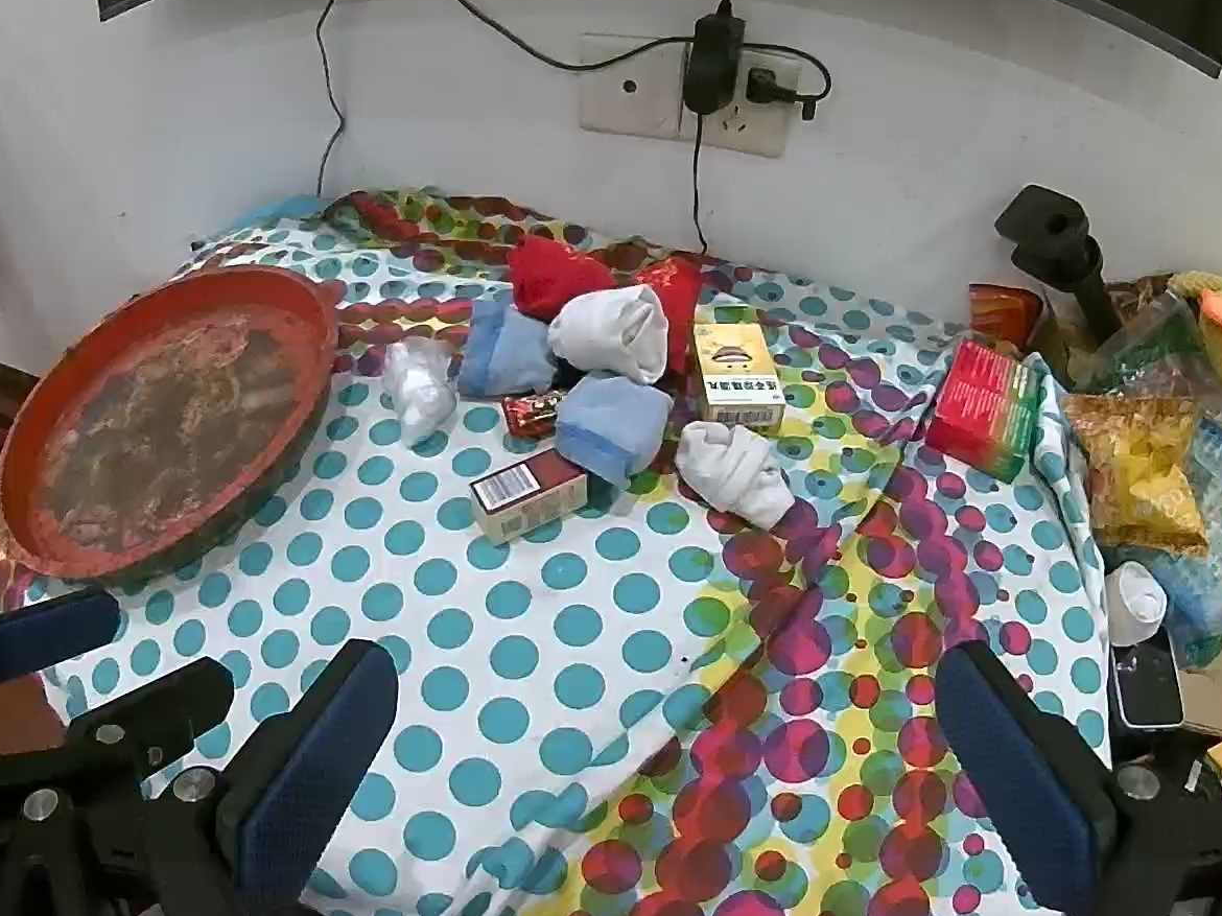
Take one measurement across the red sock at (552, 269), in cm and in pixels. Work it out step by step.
True span ≈ 5.4 cm
Endpoints: (513, 291), (583, 253)
Apparent span = √((583 - 513)² + (291 - 253)²) = 80 px
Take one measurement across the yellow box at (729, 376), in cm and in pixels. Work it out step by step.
True span ≈ 5.2 cm
Endpoints: (699, 379), (776, 373)
Apparent span = √((776 - 699)² + (379 - 373)²) = 77 px
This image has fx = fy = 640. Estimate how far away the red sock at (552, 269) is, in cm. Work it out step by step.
Depth = focal length · true span / apparent span = 640 · 5.4 / 80 = 43.2 cm
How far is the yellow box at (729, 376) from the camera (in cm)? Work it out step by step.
Depth = focal length · true span / apparent span = 640 · 5.2 / 77 = 43.2 cm
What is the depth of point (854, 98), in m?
0.42
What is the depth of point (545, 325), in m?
0.42
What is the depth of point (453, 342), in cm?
46.6
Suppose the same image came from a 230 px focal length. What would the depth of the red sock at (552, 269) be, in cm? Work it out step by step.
Depth = focal length · true span / apparent span = 230 · 5.4 / 80 = 15.5 cm
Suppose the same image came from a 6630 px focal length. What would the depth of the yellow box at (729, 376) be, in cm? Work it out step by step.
Depth = focal length · true span / apparent span = 6630 · 5.2 / 77 = 447.7 cm
